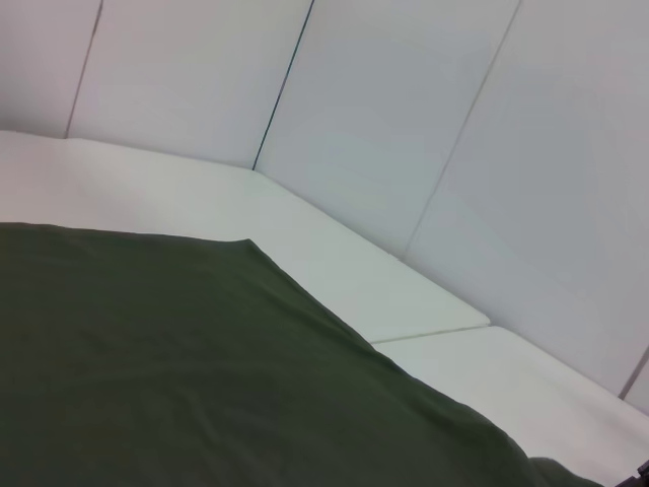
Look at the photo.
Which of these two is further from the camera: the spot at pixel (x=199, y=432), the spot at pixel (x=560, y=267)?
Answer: the spot at pixel (x=560, y=267)
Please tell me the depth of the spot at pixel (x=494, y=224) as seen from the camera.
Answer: 929 mm
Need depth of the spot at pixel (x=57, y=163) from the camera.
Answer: 792 mm
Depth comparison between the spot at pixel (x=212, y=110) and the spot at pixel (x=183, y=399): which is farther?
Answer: the spot at pixel (x=212, y=110)
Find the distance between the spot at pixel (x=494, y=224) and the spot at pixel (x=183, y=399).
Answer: 629 mm
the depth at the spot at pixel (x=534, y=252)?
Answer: 891 mm
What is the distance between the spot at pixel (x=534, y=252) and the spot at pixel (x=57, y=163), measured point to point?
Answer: 659 mm
